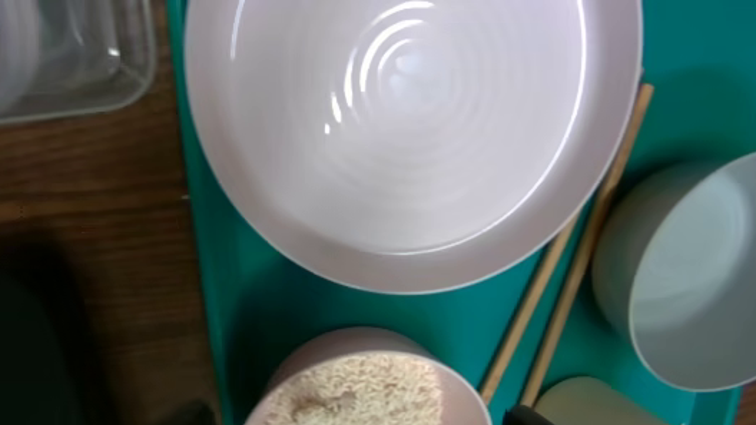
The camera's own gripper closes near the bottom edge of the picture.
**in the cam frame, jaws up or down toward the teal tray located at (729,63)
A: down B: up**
B

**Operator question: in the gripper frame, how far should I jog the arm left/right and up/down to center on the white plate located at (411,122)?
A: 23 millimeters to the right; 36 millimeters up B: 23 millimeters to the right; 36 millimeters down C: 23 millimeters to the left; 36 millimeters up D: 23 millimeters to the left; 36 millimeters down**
A

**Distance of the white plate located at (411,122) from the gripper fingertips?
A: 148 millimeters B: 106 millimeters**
A

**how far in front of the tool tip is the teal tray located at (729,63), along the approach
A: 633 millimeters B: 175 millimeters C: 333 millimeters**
B

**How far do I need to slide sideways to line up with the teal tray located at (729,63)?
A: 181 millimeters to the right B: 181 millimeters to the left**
A

